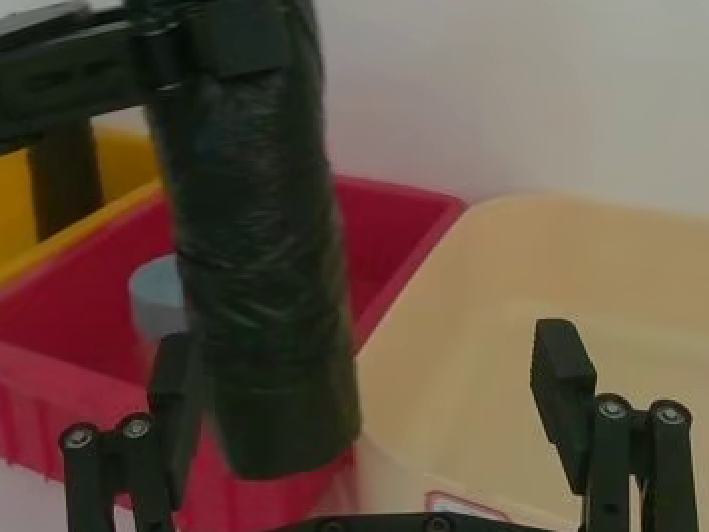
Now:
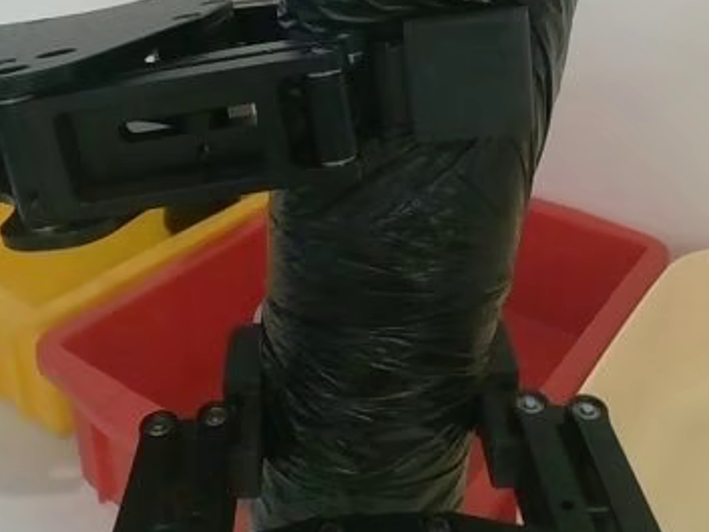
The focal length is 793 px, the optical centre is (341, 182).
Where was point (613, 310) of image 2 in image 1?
[421, 249]
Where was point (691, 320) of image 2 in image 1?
[487, 256]
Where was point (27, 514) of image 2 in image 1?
out of view
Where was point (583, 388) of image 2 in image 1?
[397, 302]
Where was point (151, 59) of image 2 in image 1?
[54, 39]
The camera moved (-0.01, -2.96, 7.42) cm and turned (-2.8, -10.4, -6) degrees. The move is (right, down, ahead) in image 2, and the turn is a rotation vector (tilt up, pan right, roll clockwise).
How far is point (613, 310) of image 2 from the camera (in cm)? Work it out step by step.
In image 1: (421, 249)
Lens distortion: small
With the camera's turn undone = (421, 249) rotated by (2.8, 10.4, 6) degrees = (564, 228)
Parallax in y = 228 − 310 = -82 px
Pixels from centre = 228 − 182 = 46 px
Depth = (focal length × move down − pixels from centre × move ahead) ÷ parallax = (793 × (-2.96) − 46 × 7.42) ÷ (-82) = (-2347.28 − 341.32) ÷ (-82) = -2688.6 ÷ (-82) = 32.8 cm
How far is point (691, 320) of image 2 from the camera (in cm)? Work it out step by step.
In image 1: (487, 256)
Lens distortion: small
With the camera's turn undone = (487, 256) rotated by (2.8, 10.4, 6) degrees = (634, 243)
Parallax in y = 243 − 320 = -77 px
Pixels from centre = 243 − 182 = 61 px
Depth = (focal length × move down − pixels from centre × move ahead) ÷ parallax = (793 × (-2.96) − 61 × 7.42) ÷ (-77) = (-2347.28 − 452.62) ÷ (-77) = -2799.9 ÷ (-77) = 36.4 cm
